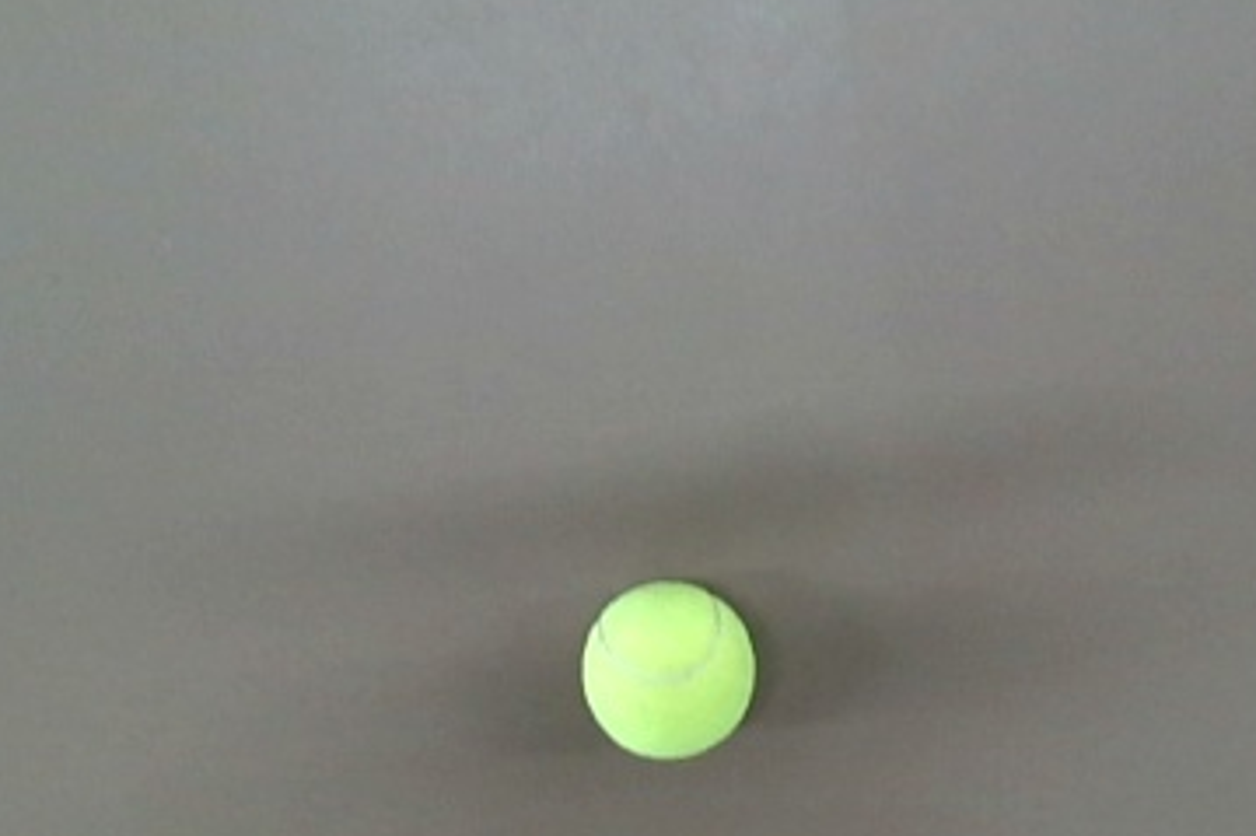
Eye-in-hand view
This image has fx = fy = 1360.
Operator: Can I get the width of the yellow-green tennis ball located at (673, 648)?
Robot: 0.063 metres
